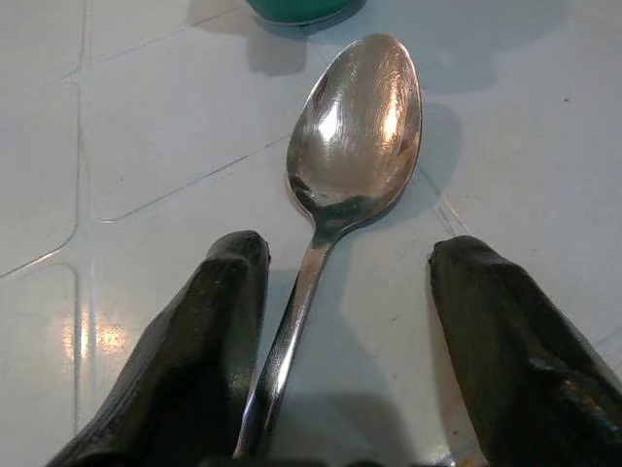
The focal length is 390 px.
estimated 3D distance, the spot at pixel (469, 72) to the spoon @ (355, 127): 6.3 centimeters
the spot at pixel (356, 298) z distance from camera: 10.4 centimeters
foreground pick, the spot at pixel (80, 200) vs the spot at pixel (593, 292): The spot at pixel (593, 292)
